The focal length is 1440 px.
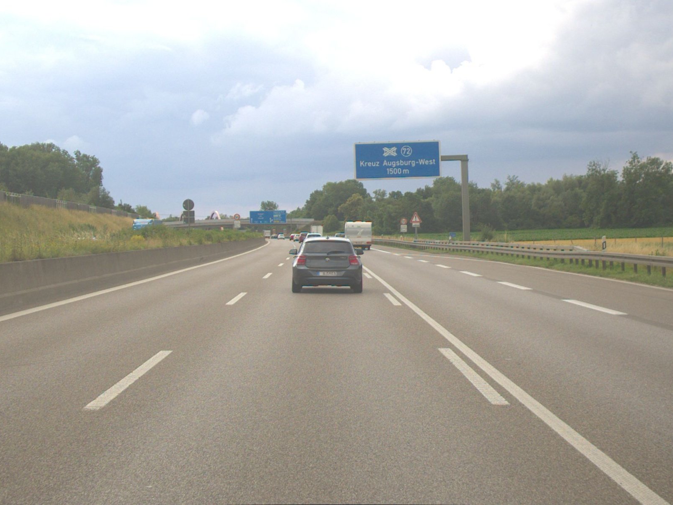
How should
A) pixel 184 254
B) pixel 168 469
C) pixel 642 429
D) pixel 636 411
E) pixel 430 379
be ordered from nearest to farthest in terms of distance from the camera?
pixel 168 469 < pixel 642 429 < pixel 636 411 < pixel 430 379 < pixel 184 254

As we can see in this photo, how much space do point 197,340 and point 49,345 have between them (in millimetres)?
2082

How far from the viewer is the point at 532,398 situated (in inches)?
522

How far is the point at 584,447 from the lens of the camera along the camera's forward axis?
10.2 meters

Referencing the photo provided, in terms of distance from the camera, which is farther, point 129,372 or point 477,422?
point 129,372

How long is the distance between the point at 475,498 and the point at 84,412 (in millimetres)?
4814

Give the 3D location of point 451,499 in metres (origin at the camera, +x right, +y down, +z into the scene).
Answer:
(0.65, 1.40, 8.24)

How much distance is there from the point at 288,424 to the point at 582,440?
7.57 ft

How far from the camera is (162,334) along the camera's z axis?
828 inches

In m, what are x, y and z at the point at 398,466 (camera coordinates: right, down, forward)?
(0.40, 1.38, 9.40)

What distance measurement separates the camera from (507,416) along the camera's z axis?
39.3 ft

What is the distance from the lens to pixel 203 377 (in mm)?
15082

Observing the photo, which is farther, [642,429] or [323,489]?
[642,429]

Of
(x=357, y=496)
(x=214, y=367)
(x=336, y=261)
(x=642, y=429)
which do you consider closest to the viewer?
(x=357, y=496)

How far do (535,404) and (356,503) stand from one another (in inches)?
196

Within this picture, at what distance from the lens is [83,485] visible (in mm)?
8705

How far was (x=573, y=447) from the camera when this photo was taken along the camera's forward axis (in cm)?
1022

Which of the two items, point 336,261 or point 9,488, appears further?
point 336,261

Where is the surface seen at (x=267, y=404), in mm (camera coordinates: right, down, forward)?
(-603, 1320, 12622)

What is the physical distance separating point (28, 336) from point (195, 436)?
34.1 feet

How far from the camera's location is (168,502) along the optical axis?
8.14 meters

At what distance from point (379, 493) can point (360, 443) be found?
2.09 metres

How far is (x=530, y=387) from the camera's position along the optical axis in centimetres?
1412
